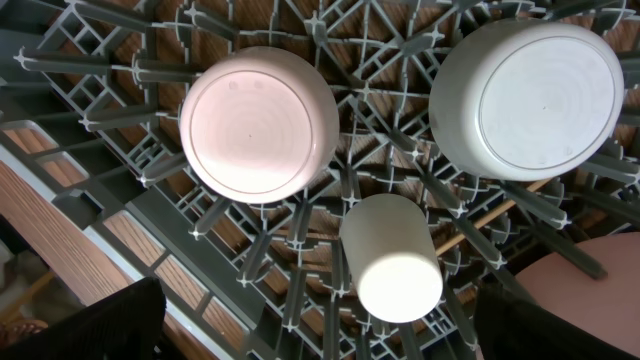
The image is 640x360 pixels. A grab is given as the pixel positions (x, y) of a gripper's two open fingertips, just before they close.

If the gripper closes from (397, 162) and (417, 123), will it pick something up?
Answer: Yes

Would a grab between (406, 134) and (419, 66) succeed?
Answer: No

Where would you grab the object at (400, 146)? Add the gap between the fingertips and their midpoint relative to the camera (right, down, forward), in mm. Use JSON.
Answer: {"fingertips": [[393, 160], [413, 121]], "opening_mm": 36, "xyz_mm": [69, -33, 274]}

